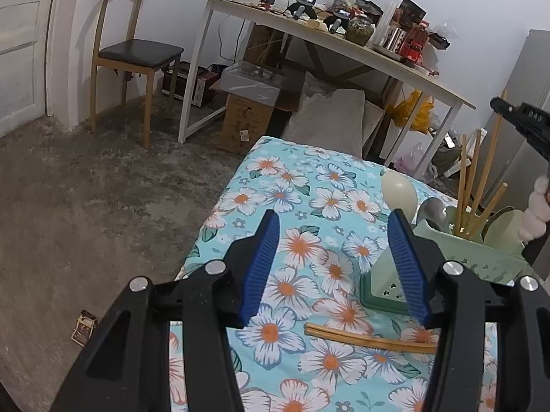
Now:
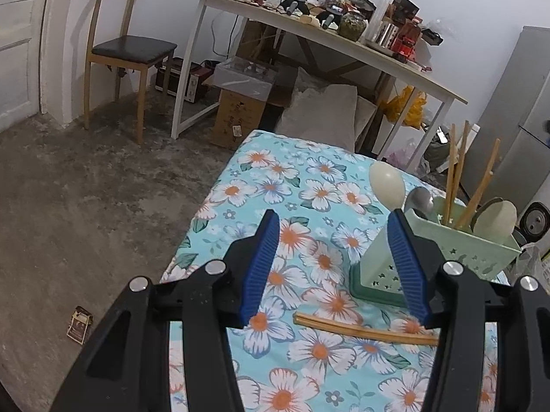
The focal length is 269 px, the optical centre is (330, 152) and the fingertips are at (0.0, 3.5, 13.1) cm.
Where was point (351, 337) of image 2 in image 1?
[361, 347]
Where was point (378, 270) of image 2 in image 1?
[389, 279]
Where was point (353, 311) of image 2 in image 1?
[364, 321]
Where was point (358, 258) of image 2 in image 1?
[368, 268]
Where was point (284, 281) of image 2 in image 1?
[295, 292]
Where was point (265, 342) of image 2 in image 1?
[276, 354]
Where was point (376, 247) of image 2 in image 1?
[386, 255]
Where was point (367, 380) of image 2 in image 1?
[377, 390]
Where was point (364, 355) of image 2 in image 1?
[375, 365]
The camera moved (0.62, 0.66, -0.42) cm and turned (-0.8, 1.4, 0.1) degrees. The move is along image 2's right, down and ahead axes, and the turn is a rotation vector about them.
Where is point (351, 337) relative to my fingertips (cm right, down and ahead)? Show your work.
Same point in image 1: (361, 347)
Lens distortion: too large to triangulate
Depth by eye ≈ 24.4 cm
Right of the camera ≈ 2.3 cm
Down from the camera ≈ 20.3 cm
Offset = (right, down, depth) - fingertips = (2.3, 20.3, 24.4) - (0.0, 3.5, 13.1) = (2.3, 16.8, 11.3) cm
Between the fingers? no
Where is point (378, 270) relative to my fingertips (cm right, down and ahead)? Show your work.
Same point in image 1: (389, 279)
Lens distortion: too large to triangulate
Depth by eye ≈ 28.5 cm
Right of the camera ≈ 5.6 cm
Down from the camera ≈ 13.5 cm
Offset = (right, down, depth) - fingertips = (5.6, 13.5, 28.5) - (0.0, 3.5, 13.1) = (5.6, 10.0, 15.4) cm
Between the fingers? no
